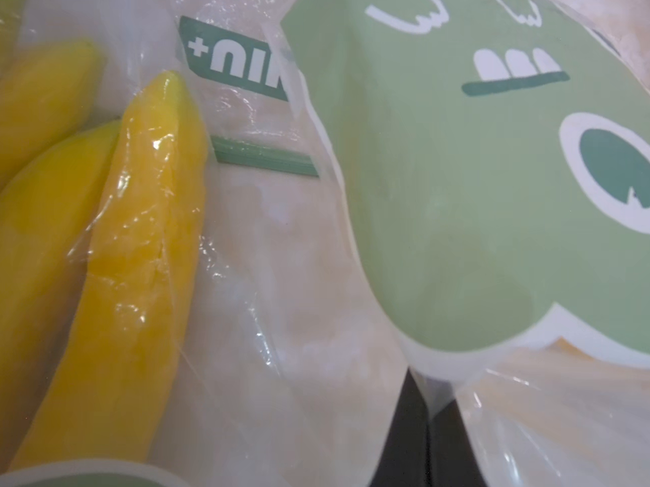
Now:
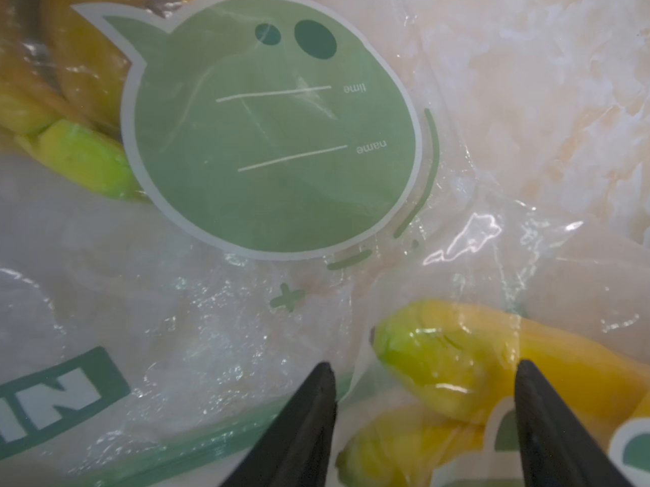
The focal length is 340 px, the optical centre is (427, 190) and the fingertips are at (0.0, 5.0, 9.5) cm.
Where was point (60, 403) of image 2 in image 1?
[281, 76]
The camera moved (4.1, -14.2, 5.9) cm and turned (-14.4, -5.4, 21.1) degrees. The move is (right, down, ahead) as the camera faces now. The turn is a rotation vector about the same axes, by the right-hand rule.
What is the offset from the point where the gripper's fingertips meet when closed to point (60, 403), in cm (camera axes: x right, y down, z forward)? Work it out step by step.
Match in image 1: (281, 76)
Lens distortion: small
Corrected for the turn = (281, 76) rotated by (14.4, 5.4, -21.1) degrees = (256, 41)
Disparity in y = 41 - 403 = -362 px
Pixels from centre = 41 - 190 = -149 px
Depth = (focal length * move down - pixels from centre * move ahead) / disparity = (340 * (-14.2) - (-149) * 5.9) / (-362) = (-4828 - (-879.1)) / (-362) = -3948.9 / (-362) = 10.9 cm
Right of the camera ≈ -11.8 cm
Down from the camera ≈ 6.4 cm
Offset = (right, down, depth) - fingertips = (-11.8, 6.4, 10.9) - (0.0, 5.0, 9.5) = (-11.8, 1.4, 1.4) cm
Between the fingers? no
